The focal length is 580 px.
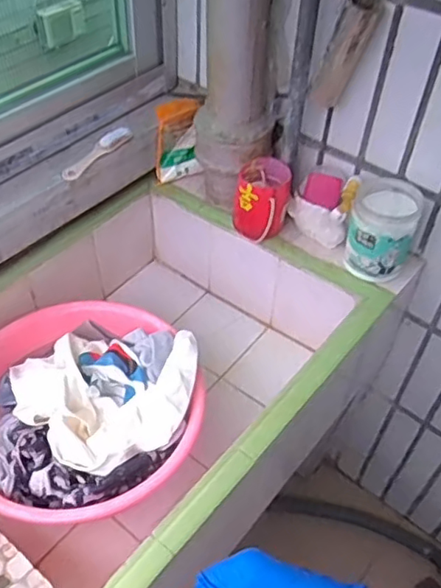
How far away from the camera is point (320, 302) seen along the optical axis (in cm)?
104.9

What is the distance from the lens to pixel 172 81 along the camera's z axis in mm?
1223

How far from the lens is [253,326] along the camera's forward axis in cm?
120.9

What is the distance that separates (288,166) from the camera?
3.389 ft

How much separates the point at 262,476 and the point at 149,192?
0.707 metres

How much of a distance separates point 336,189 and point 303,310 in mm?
229

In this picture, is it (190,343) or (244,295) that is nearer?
(190,343)

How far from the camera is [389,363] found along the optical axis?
1.293 metres

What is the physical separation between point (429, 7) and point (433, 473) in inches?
40.34

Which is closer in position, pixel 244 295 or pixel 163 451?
pixel 163 451

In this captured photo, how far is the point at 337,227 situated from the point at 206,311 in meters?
0.371

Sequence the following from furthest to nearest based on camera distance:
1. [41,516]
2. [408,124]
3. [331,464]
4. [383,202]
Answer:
[331,464] → [383,202] → [408,124] → [41,516]

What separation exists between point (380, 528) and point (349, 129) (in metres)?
1.045

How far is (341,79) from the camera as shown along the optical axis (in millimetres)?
940

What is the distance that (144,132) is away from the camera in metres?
1.107

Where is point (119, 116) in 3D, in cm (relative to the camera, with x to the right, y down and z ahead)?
(-19.7, -34.5, 112.0)

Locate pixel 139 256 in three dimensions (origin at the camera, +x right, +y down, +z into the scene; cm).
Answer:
(-18.1, -8.3, 128.2)

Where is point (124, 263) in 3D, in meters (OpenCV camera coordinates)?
(-0.209, -0.066, 1.251)

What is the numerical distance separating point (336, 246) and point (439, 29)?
0.367 metres

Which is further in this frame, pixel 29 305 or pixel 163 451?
pixel 29 305

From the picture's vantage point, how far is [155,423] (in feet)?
2.756

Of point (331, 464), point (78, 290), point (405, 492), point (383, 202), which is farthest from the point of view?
point (331, 464)

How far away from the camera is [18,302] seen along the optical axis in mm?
1014
